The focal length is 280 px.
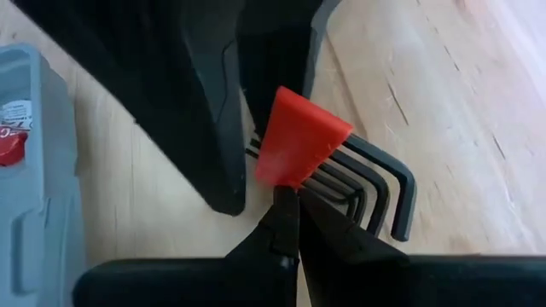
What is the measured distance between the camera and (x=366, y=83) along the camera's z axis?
127 millimetres

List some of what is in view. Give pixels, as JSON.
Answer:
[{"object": "holder", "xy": [298, 140]}]

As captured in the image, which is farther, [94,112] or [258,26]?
[94,112]

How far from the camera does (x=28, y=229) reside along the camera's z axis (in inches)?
4.33

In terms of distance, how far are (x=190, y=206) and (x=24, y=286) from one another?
6.6 centimetres

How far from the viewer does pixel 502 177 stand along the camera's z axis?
10.7 centimetres

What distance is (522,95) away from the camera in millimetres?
117

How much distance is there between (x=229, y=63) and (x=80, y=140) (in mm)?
106

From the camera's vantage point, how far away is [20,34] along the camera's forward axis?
160 millimetres

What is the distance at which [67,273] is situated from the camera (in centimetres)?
9.3

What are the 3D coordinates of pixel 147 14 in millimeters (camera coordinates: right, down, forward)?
(-23, -26, 51)

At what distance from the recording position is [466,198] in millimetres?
106

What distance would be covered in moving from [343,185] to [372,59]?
63mm

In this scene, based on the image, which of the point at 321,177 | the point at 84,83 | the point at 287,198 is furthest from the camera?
the point at 84,83

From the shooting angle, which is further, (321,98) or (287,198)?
(321,98)

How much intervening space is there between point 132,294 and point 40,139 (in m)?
0.096

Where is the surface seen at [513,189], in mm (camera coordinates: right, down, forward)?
(93, 14, 106)

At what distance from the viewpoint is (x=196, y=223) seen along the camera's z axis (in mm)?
114
